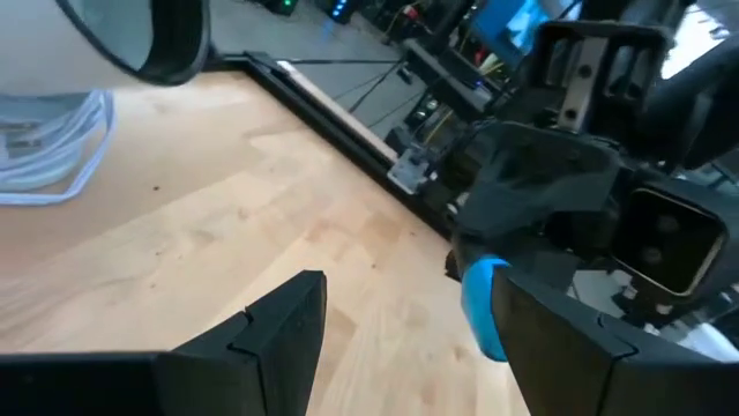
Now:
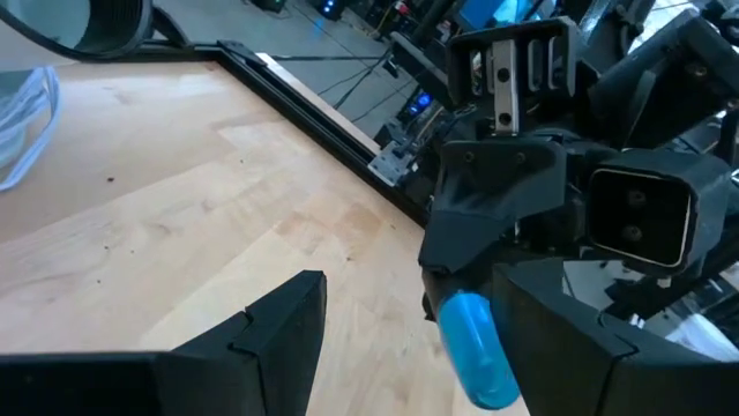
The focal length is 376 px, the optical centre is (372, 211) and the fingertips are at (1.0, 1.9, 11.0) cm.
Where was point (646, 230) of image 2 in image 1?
[666, 256]
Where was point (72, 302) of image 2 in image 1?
[131, 305]
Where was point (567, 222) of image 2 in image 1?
[597, 229]
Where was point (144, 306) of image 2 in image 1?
[194, 311]
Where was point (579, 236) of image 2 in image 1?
[600, 245]
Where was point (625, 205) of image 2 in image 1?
[654, 227]
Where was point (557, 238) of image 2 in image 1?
[580, 240]
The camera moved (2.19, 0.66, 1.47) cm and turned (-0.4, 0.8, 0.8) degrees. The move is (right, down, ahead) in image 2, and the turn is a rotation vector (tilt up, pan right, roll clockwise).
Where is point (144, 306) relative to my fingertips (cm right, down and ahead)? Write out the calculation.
Match in image 1: (194, 311)
Lens distortion: small
Corrected for the turn = (194, 311) rotated by (0.4, -0.8, -0.8) degrees = (189, 311)
Disparity in x = 189 - 144 = 45 px
Pixels from centre = 189 - 372 = -183 px
Depth = (focal length × move right - pixels from centre × move ahead) / disparity = (376 × 2.19 - (-183) × 1.47) / 45 = (823.44 - (-269.01)) / 45 = 1092.45 / 45 = 24.3 cm
Right of the camera ≈ -14.9 cm
Down from the camera ≈ 6.2 cm
From the fingertips = (right, down, depth) - fingertips = (-14.9, 6.2, 24.3) - (1.0, 1.9, 11.0) = (-15.9, 4.3, 13.3) cm
Between the fingers? no
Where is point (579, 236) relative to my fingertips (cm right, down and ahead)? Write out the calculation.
Match in image 1: (600, 245)
Lens distortion: small, but the shift is too small to rely on once the turn is undone
Depth by eye ≈ 18.4 cm
Right of the camera = (x - centre x) × depth / focal length = (579 - 372) × 18.4 / 376 = 10.1 cm
Down from the camera = (y - centre y) × depth / focal length = (236 - 211) × 18.4 / 376 = 1.2 cm
From the fingertips = (right, down, depth) - fingertips = (10.1, 1.2, 18.4) - (1.0, 1.9, 11.0) = (9.1, -0.7, 7.4) cm
Between the fingers? no
